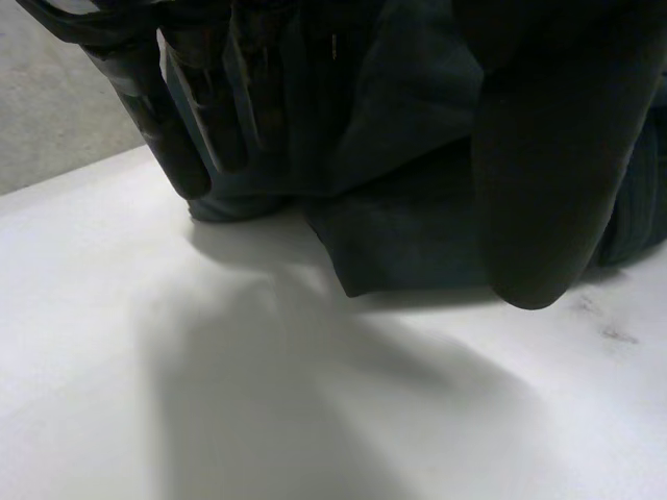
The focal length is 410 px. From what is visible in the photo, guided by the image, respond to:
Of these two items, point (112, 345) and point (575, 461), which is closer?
point (575, 461)

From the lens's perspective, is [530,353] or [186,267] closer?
[530,353]

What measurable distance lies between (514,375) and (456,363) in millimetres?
36

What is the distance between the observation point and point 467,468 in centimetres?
21.8

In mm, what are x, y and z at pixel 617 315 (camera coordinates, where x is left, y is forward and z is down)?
(-201, 288, 44)

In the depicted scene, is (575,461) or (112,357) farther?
(112,357)

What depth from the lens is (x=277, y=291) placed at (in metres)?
0.343

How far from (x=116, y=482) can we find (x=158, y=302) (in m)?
0.151

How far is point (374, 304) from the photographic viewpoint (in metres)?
0.319

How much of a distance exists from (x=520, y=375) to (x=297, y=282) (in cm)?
18.2

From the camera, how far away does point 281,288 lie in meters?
0.346

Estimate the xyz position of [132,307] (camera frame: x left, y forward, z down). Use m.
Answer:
(0.171, 0.345, 0.046)

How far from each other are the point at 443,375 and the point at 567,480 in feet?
0.275

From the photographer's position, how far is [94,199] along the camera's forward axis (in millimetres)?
517

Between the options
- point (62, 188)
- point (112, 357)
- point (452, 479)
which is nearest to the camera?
point (452, 479)

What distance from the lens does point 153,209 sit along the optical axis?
475 mm

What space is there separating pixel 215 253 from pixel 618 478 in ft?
1.113

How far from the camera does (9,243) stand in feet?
1.477

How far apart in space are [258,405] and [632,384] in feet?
0.752

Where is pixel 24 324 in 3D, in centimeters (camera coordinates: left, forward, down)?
(25.8, 33.7, 5.9)

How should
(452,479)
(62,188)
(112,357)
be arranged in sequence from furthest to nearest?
1. (62,188)
2. (112,357)
3. (452,479)

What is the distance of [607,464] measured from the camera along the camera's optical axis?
0.699ft

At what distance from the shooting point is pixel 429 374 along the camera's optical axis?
26.6 cm
